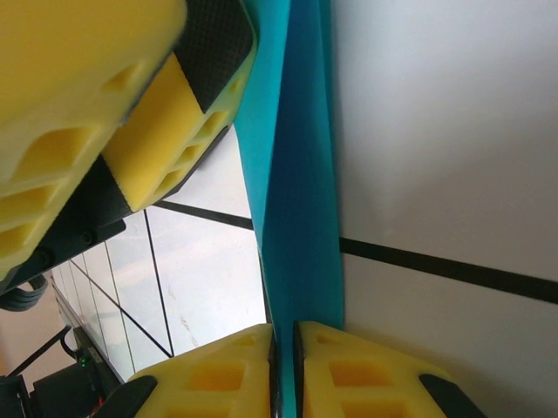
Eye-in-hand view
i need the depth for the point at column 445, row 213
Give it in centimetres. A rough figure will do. 7 cm.
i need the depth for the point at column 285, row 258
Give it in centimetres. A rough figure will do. 10 cm.
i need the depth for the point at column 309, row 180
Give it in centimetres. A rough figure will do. 9 cm.
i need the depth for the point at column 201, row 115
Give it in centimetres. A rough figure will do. 8 cm.
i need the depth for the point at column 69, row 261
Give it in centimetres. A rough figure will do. 43 cm.
